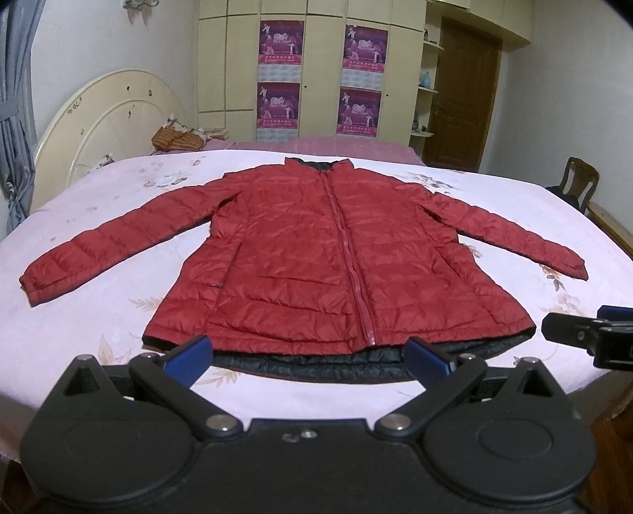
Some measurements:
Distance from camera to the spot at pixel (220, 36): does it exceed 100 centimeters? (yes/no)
Yes.
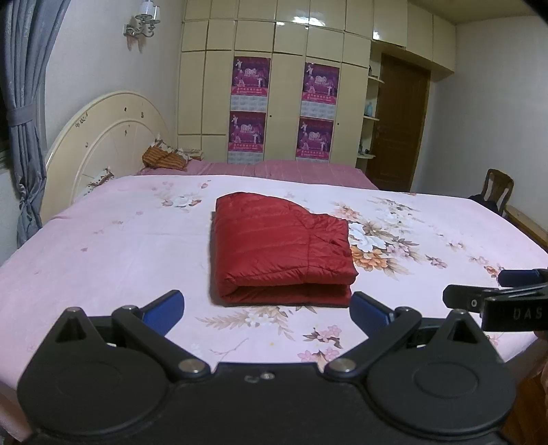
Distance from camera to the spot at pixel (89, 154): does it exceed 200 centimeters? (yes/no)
No.
